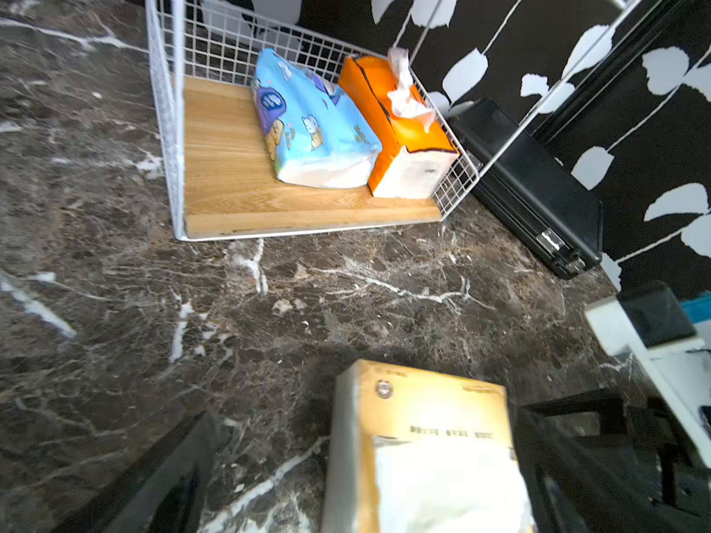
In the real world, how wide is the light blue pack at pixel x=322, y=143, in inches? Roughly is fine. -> 5 in
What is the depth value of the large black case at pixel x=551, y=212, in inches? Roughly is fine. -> 17 in
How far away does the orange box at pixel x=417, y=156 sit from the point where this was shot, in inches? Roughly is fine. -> 12 in
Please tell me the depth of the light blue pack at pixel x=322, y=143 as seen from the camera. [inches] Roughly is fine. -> 11 in
